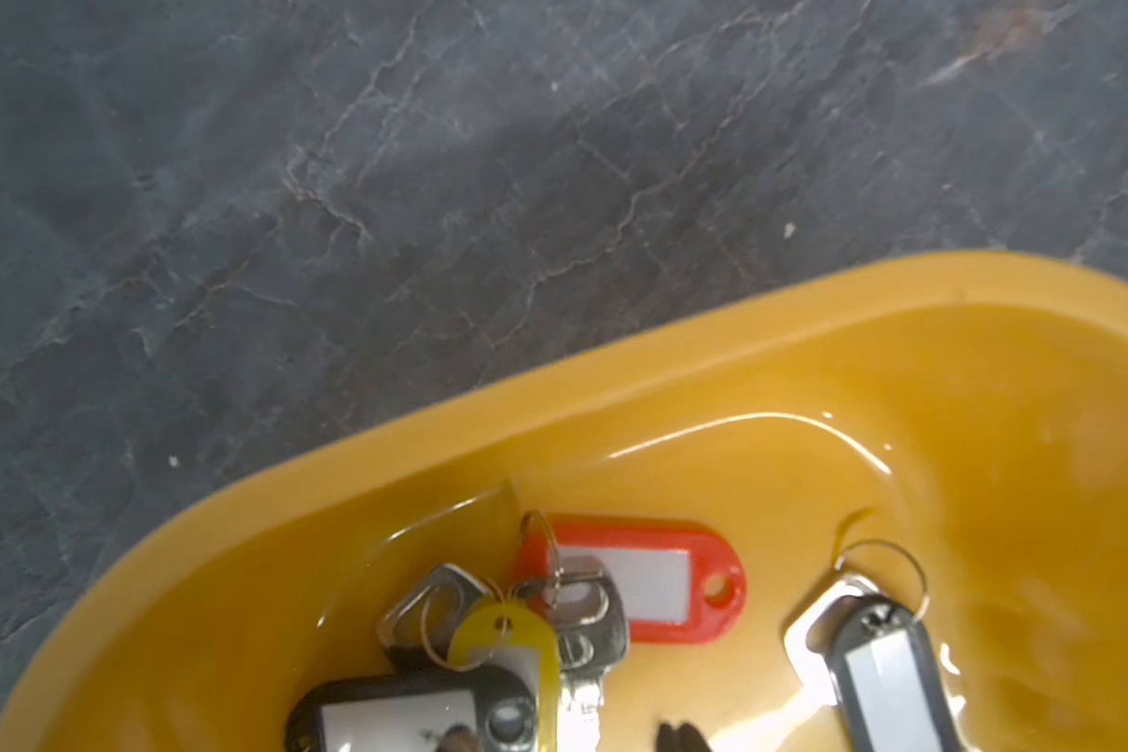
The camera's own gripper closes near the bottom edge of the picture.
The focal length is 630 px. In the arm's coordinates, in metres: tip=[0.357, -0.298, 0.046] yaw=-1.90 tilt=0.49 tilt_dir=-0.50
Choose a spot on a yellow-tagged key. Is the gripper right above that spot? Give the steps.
Yellow-tagged key: pixel (501, 630)
Spot straight below the gripper: (555, 675)
Gap right in the image ≈ -0.010 m
Gap up in the image ≈ 0.008 m
Image right, in the arm's axes = (cos(yaw), sin(yaw)) = (cos(-1.90), sin(-1.90)) = (-0.323, -0.946)
Image up, in the arm's axes = (-sin(yaw), cos(yaw)) = (0.946, -0.323)
Move = gap right × image right + gap up × image up = -0.010 × (-0.323, -0.946) + 0.008 × (0.946, -0.323) = (0.011, 0.007) m
Target = tip + move = (0.357, -0.298) + (0.011, 0.007) = (0.368, -0.291) m
Distance to move = √(0.011² + 0.007²) = 0.013 m
Lined up (within 0.02 m)? 0.013 < 0.02, so yes
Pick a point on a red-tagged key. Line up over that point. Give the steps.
Red-tagged key: pixel (675, 571)
Spot straight below the gripper: (555, 675)
Gap right in the image ≈ 0.025 m
Gap up in the image ≈ 0.017 m
Image right, in the arm's axes = (cos(yaw), sin(yaw)) = (cos(-1.90), sin(-1.90)) = (-0.323, -0.946)
Image up, in the arm's axes = (-sin(yaw), cos(yaw)) = (0.946, -0.323)
Move = gap right × image right + gap up × image up = 0.025 × (-0.323, -0.946) + 0.017 × (0.946, -0.323) = (0.008, -0.029) m
Target = tip + move = (0.357, -0.298) + (0.008, -0.029) = (0.365, -0.327) m
Distance to move = √(0.008² + (-0.029)²) = 0.030 m
Lined up already (within 0.02 m)? 0.030 ≥ 0.02, so no
